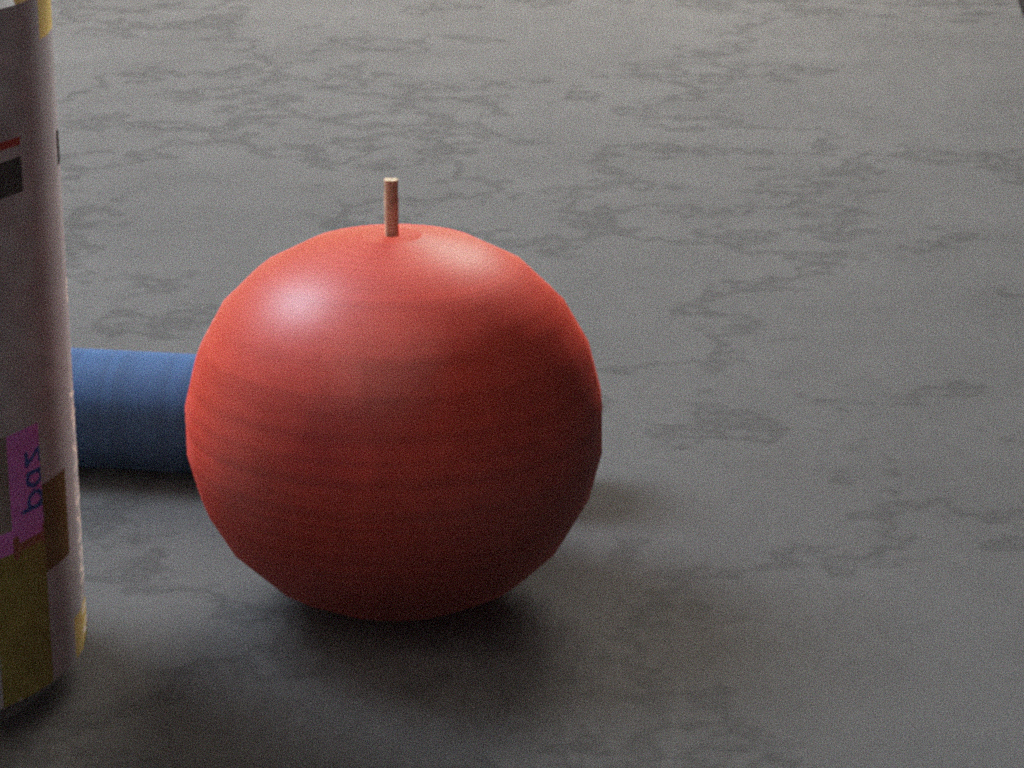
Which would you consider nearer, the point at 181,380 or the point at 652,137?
the point at 181,380

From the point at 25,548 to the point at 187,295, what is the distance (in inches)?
10.10

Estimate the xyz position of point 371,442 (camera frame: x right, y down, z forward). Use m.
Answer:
(-0.023, 0.010, 0.444)

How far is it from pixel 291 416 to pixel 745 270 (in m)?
0.276

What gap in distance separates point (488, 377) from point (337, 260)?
3.5 cm

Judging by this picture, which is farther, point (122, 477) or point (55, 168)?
point (122, 477)

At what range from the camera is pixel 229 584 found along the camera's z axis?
1.637 ft

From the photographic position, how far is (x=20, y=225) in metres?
0.418

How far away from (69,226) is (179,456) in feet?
0.727

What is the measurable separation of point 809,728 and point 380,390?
0.091 meters

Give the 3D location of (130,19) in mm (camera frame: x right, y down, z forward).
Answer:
(-151, -144, 1053)

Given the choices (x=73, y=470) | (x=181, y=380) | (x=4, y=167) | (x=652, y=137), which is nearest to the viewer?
(x=4, y=167)

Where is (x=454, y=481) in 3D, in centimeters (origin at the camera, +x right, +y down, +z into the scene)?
(-1.0, 1.6, 44.7)

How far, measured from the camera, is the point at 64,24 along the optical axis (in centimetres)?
104.3

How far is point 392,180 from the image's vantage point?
1.531 feet

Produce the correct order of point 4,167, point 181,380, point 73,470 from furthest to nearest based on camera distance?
point 181,380
point 73,470
point 4,167

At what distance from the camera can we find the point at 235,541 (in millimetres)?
466

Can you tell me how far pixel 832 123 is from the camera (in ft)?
2.857

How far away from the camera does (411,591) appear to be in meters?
0.458

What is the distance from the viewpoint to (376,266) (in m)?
0.458

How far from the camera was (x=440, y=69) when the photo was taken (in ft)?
3.140

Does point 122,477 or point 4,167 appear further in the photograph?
point 122,477

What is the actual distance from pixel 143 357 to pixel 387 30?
499 mm
